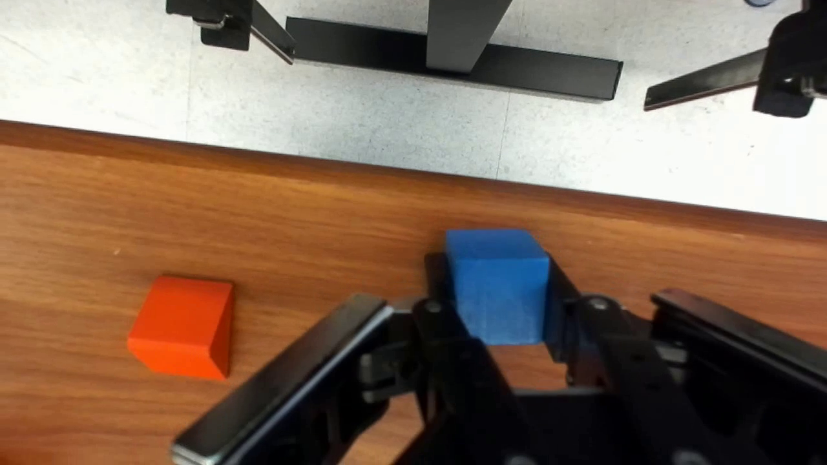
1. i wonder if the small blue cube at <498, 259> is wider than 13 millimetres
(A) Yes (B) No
A
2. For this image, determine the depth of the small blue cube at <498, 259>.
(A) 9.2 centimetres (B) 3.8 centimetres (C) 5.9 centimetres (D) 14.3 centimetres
D
